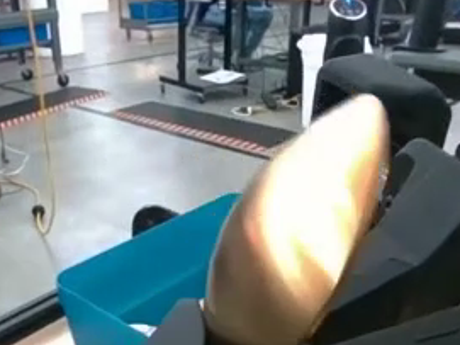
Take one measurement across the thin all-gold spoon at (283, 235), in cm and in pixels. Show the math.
Actual size ≈ 1.9 cm
Endpoints: (232, 211), (347, 266)
Apparent size = √((347 - 232)² + (266 - 211)²) = 127 px
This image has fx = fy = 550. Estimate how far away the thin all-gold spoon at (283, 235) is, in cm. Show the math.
Distance from the camera = focal length × actual size / apparent size = 550 × 1.9 / 127 = 8.2 cm
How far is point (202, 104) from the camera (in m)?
4.52
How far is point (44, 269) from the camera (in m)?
2.29
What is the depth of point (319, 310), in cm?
7.8
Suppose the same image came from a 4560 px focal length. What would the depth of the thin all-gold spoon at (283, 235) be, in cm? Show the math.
Distance from the camera = focal length × actual size / apparent size = 4560 × 1.9 / 127 = 68.2 cm
